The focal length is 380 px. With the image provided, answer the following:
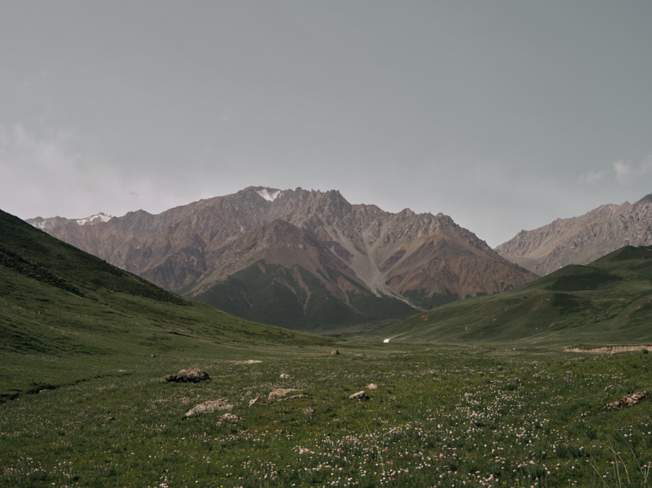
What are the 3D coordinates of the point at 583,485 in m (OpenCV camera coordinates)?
(7.66, 7.17, 11.27)

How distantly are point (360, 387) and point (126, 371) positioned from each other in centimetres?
3513

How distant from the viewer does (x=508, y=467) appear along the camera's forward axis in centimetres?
1309

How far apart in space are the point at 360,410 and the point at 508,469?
450 inches

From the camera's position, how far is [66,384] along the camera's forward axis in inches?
1553

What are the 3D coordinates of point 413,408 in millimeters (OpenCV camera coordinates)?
(5231, 9801, 22641)

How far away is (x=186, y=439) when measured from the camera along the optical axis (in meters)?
20.4

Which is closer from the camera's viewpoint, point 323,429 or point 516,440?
point 516,440

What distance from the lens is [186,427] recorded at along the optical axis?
885 inches

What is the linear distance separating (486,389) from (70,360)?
177 feet

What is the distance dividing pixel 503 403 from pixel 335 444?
390 inches

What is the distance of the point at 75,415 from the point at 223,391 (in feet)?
35.7

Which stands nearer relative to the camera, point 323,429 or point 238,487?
point 238,487

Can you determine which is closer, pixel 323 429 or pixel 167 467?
pixel 167 467

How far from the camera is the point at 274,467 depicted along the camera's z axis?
15438 mm

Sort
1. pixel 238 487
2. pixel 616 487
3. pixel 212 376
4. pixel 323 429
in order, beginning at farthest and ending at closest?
pixel 212 376 > pixel 323 429 > pixel 238 487 > pixel 616 487

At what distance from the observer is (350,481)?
13.1 metres

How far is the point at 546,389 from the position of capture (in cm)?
2245

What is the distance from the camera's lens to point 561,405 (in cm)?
1902

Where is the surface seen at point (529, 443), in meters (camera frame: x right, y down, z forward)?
(7.95, 7.78, 14.80)

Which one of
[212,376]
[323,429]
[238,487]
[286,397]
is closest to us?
[238,487]

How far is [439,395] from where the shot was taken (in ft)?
82.3

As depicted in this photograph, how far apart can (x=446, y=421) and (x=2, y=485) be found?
61.7 feet
